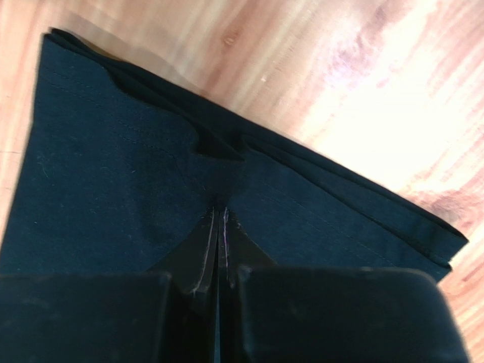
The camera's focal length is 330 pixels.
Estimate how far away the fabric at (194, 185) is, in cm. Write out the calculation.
Real size ≈ 26.3 cm
Endpoints: (26, 151), (466, 241)
Apparent size = √((466 - 26)² + (241 - 151)²) = 449 px
Distance = focal length × real size / apparent size = 330 × 26.3 / 449 = 19.3 cm
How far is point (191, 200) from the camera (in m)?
0.197
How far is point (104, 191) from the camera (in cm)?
20.4
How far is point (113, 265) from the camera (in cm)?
22.3
